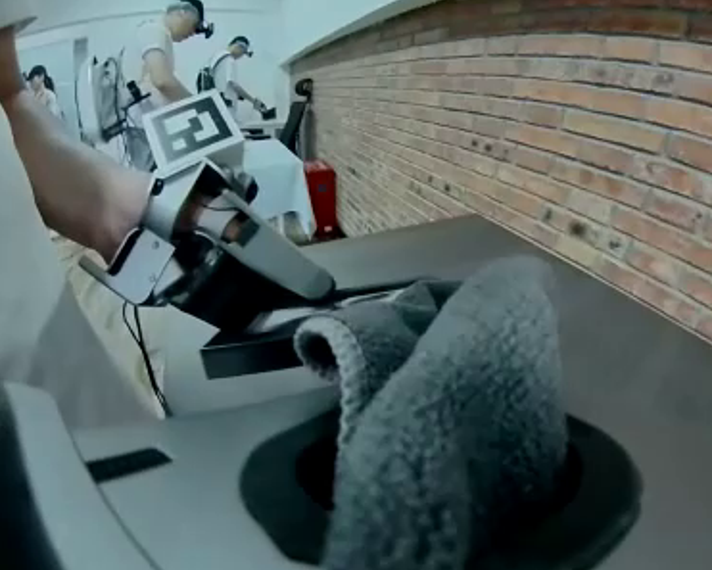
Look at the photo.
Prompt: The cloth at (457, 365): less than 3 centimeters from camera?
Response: nope

